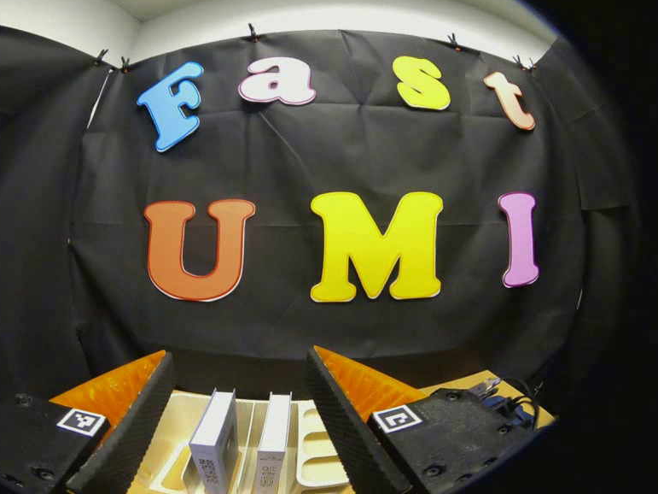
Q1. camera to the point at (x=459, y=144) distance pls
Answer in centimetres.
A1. 70.7 cm

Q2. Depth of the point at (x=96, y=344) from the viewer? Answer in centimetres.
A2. 52.0 cm

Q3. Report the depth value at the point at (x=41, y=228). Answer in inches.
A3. 16.1 in

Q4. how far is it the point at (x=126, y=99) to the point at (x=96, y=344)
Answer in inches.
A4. 35.9 in

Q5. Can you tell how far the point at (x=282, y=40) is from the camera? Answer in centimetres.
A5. 67.8 cm

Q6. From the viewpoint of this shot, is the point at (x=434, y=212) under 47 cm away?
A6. No

